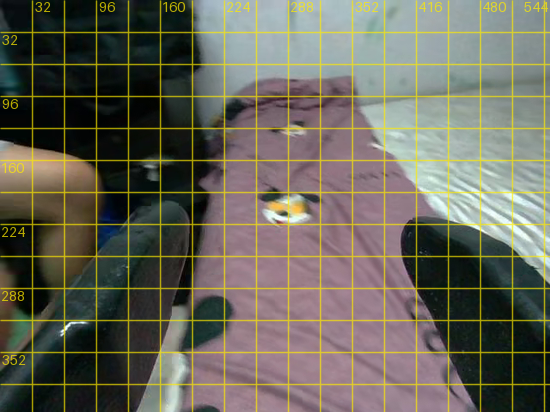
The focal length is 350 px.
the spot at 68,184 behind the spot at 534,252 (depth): 0.163 metres
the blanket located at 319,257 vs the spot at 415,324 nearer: the spot at 415,324
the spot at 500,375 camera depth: 0.064 metres
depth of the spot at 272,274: 0.534 metres
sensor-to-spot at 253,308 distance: 0.476 metres
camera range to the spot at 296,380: 0.368 metres
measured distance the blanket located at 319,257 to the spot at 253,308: 0.140 metres
